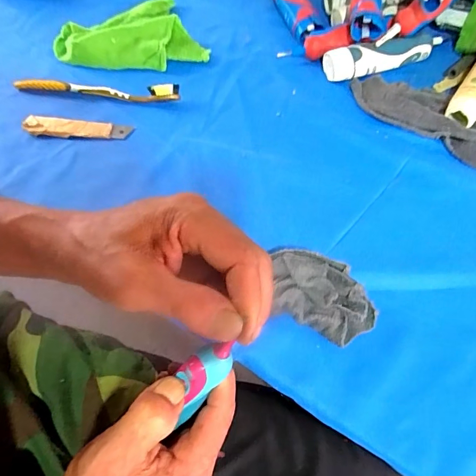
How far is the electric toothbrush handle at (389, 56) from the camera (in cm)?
45.6
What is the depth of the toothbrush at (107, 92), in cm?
44.1
